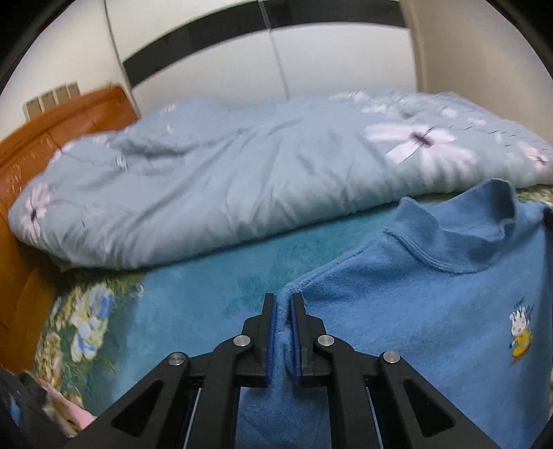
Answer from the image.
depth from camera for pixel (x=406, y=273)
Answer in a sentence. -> Pixel (x=406, y=273) lies at roughly 14.0 cm from the camera.
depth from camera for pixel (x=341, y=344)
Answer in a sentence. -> Pixel (x=341, y=344) lies at roughly 7.2 cm from the camera.
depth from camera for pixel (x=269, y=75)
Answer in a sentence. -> Pixel (x=269, y=75) lies at roughly 105.0 cm from the camera.
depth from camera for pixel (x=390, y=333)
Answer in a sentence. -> Pixel (x=390, y=333) lies at roughly 11.5 cm from the camera.
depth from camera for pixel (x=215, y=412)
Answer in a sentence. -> Pixel (x=215, y=412) lies at roughly 4.3 cm from the camera.
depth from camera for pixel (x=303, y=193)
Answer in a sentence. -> Pixel (x=303, y=193) lies at roughly 22.7 cm from the camera.
